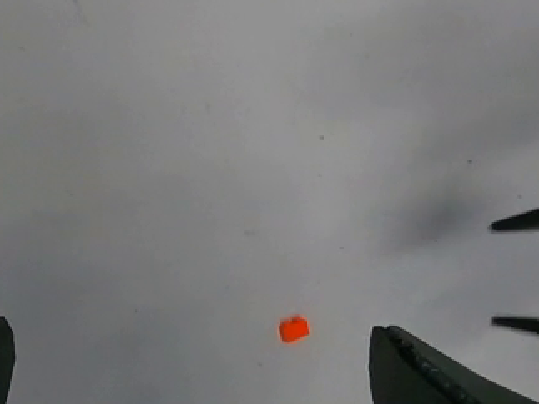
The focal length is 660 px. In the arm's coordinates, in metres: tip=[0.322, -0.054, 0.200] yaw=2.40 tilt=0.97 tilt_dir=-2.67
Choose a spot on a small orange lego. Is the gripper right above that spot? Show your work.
Small orange lego: at (292, 328)
Spot straight below the gripper: (29, 293)
Offset right in the picture ≈ 0.155 m
Offset up in the picture ≈ -0.023 m
Picture right, in the arm's axes = (cos(yaw), sin(yaw)) = (cos(2.40), sin(2.40)) = (-0.737, 0.675)
Picture up, in the arm's axes = (-sin(yaw), cos(yaw)) = (-0.675, -0.737)
Move = offset right × picture right + offset up × picture up = 0.155 × (-0.737, 0.675) + (-0.023) × (-0.675, -0.737) = (-0.099, 0.122) m
New position = tip + move = (0.322, -0.054) + (-0.099, 0.122) = (0.223, 0.068) m
Distance to move = √((-0.099)² + 0.122²) = 0.157 m
Lined up (within 0.02 m)? 0.157 ≥ 0.02, so no
